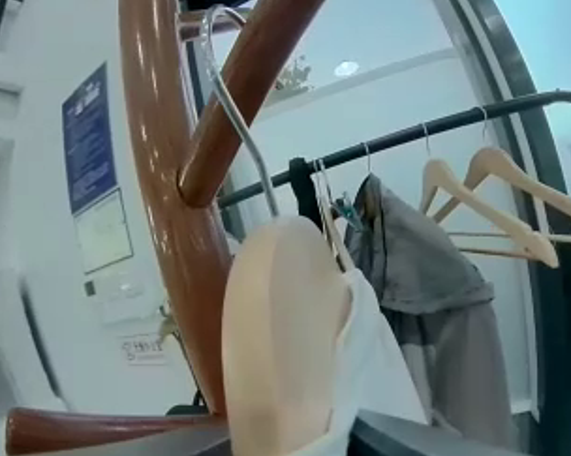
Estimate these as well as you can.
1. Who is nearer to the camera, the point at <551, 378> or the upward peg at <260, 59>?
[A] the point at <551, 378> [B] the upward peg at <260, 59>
[B] the upward peg at <260, 59>
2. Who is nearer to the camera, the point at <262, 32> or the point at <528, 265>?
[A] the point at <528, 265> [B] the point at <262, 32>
[B] the point at <262, 32>
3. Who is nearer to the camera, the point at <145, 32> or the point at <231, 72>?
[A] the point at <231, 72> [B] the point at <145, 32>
[A] the point at <231, 72>
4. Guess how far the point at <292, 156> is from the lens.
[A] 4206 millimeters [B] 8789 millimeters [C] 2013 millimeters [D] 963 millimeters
[D] 963 millimeters
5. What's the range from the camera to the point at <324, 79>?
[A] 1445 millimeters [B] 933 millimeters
[B] 933 millimeters
